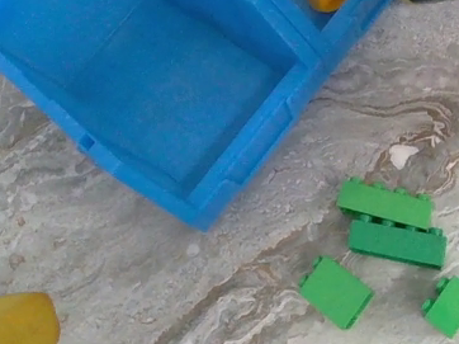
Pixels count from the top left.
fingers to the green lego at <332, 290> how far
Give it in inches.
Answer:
9.7
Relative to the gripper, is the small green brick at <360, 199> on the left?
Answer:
no
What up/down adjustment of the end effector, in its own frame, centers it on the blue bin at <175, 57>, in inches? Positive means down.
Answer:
2.6
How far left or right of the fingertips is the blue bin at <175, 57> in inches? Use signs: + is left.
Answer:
4.6
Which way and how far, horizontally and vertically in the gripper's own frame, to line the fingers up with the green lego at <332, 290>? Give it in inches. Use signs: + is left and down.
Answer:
[-0.8, 6.4]
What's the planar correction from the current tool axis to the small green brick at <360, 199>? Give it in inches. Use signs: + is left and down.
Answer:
[-1.6, 4.7]
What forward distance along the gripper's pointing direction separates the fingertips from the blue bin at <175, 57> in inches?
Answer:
14.8
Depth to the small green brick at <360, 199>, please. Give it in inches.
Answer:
13.6
